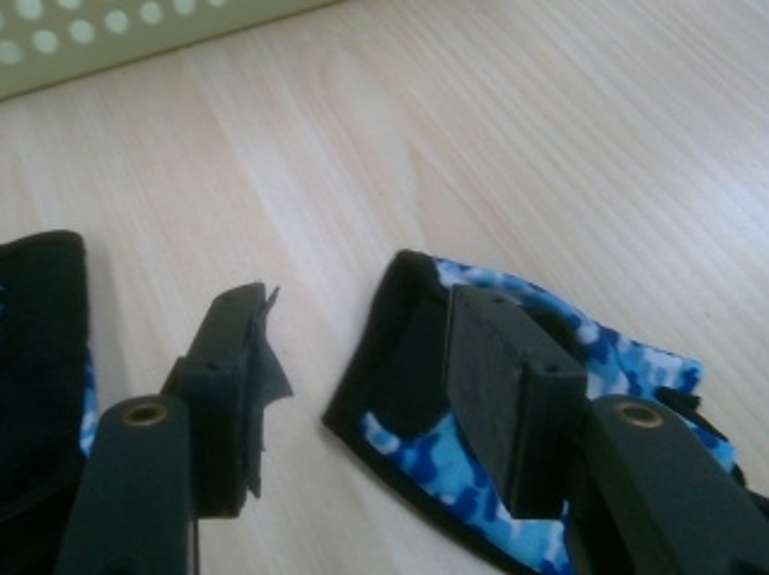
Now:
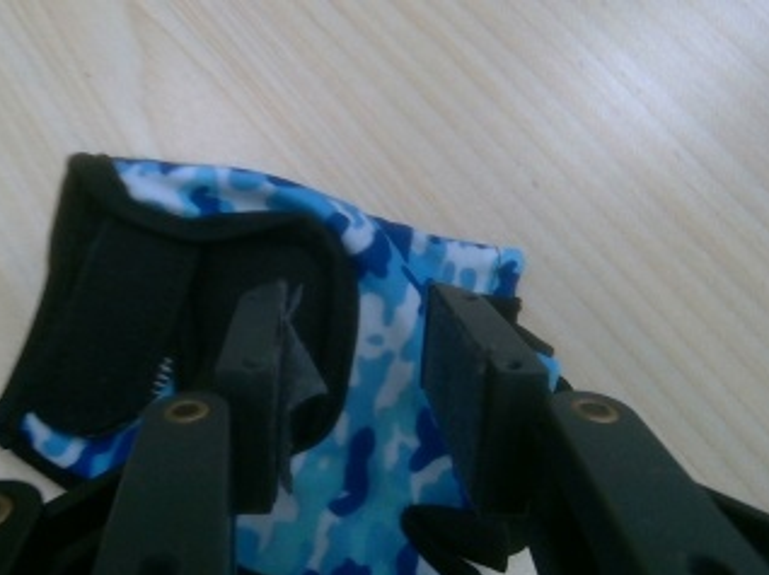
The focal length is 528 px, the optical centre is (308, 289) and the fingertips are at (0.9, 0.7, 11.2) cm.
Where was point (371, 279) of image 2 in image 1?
[594, 363]
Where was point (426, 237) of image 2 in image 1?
[629, 341]
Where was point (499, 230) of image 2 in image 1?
[679, 345]
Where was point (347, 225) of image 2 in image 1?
[579, 324]
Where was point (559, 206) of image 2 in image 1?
[728, 334]
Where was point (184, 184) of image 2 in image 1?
[473, 280]
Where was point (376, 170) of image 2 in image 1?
[585, 287]
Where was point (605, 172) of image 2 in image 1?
[764, 312]
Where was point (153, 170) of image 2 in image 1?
[454, 267]
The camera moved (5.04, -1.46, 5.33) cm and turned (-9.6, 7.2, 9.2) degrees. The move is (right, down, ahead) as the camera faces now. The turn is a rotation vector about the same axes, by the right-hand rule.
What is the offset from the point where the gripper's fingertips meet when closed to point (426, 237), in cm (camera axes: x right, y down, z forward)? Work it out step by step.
Match in image 1: (629, 341)
Lens distortion: small
Without the rotation = (629, 341) rotated by (9.6, -7.2, -9.2) degrees = (543, 208)
Shift in x = 543 − 426 = 117 px
Pixels from centre = 543 − 308 = 235 px
Depth = (focal length × move right − pixels from centre × move ahead) ÷ shift = (528 × 5.04 − 235 × 5.33) ÷ 117 = (2661.12 − 1252.55) ÷ 117 = 1408.57 ÷ 117 = 12.0 cm
Right of the camera = (x − centre x) × depth ÷ focal length = (426 − 308) × 12.0 ÷ 528 = 2.7 cm
Down from the camera = (y − centre y) × depth ÷ focal length = (237 − 289) × 12.0 ÷ 528 = -1.2 cm
From the fingertips = (right, down, depth) − fingertips = (2.7, -1.2, 12.0) − (0.9, 0.7, 11.2) = (1.8, -1.9, 0.8) cm
Is that point where the fingertips would close? maybe
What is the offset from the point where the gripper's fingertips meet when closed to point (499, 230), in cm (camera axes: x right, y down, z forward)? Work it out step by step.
Match in image 1: (679, 345)
Lens distortion: small
Without the rotation = (679, 345) rotated by (9.6, -7.2, -9.2) degrees = (586, 205)
Shift in x = 586 − 499 = 87 px
Pixels from centre = 586 − 308 = 278 px
Depth = (focal length × move right − pixels from centre × move ahead) ÷ shift = (528 × 5.04 − 278 × 5.33) ÷ 87 = (2661.12 − 1481.74) ÷ 87 = 1179.38 ÷ 87 = 13.6 cm
Right of the camera = (x − centre x) × depth ÷ focal length = (499 − 308) × 13.6 ÷ 528 = 4.9 cm
Down from the camera = (y − centre y) × depth ÷ focal length = (230 − 289) × 13.6 ÷ 528 = -1.5 cm
From the fingertips = (right, down, depth) − fingertips = (4.9, -1.5, 13.6) − (0.9, 0.7, 11.2) = (4.0, -2.2, 2.4) cm
Is that point where the fingertips would close? no
